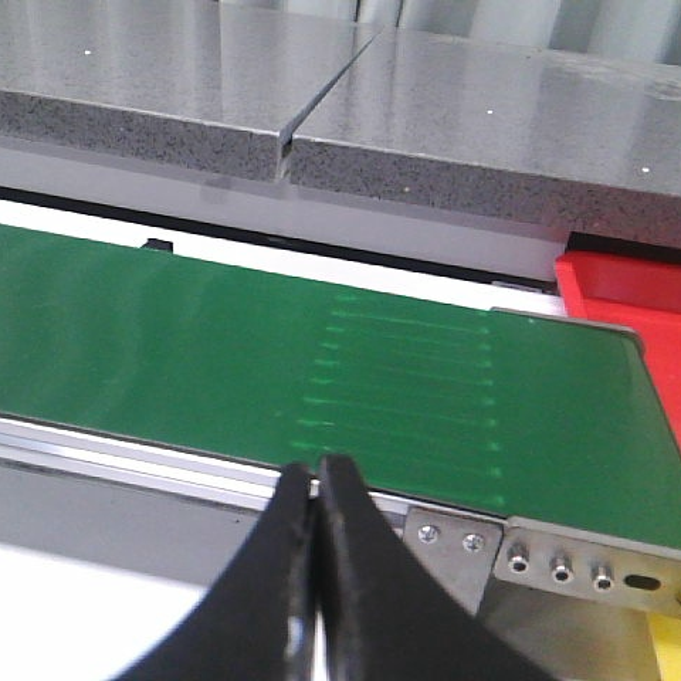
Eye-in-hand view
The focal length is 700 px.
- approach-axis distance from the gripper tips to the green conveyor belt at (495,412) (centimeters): 17
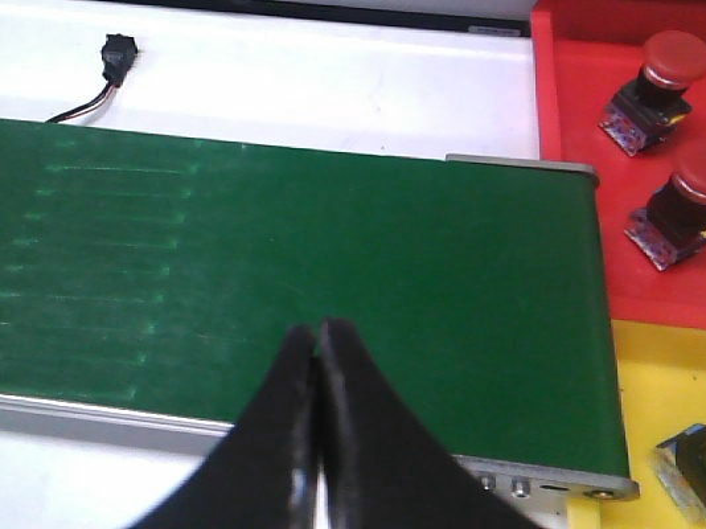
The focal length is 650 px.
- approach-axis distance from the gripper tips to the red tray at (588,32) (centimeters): 38
